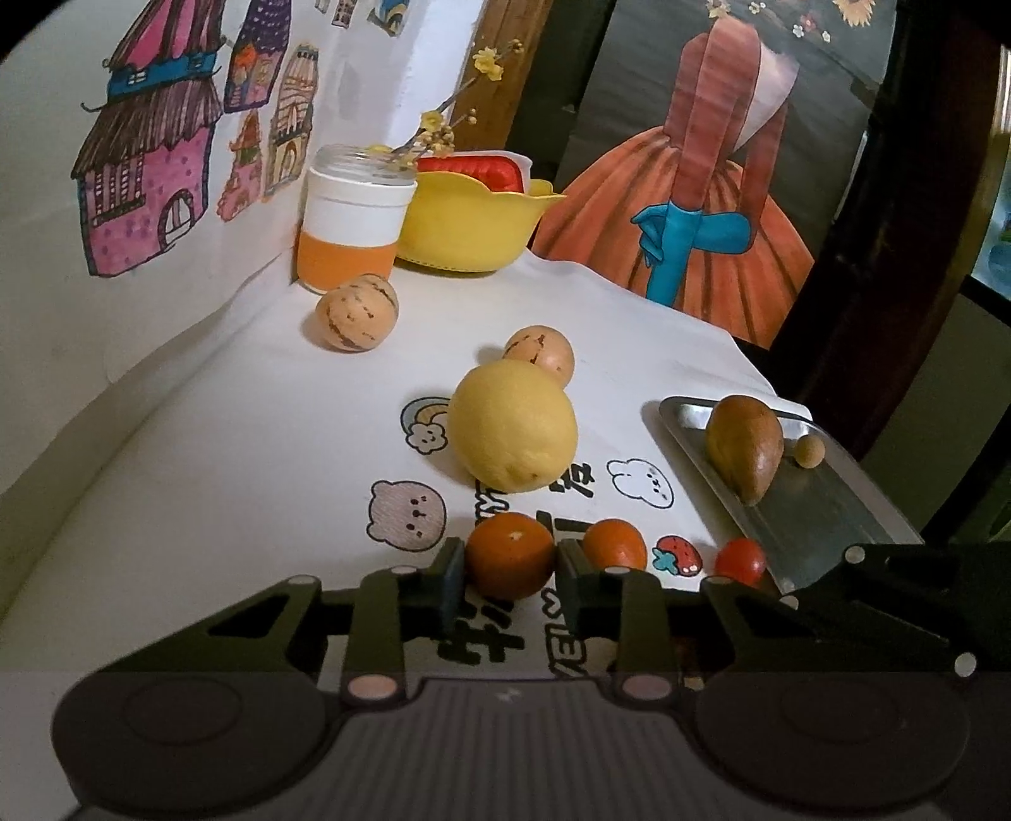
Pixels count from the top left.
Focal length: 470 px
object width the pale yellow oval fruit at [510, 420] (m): 0.06
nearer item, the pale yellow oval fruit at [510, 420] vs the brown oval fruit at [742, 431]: pale yellow oval fruit
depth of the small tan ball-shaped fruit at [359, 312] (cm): 25
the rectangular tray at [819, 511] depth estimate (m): 0.28
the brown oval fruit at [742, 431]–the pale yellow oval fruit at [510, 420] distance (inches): 6
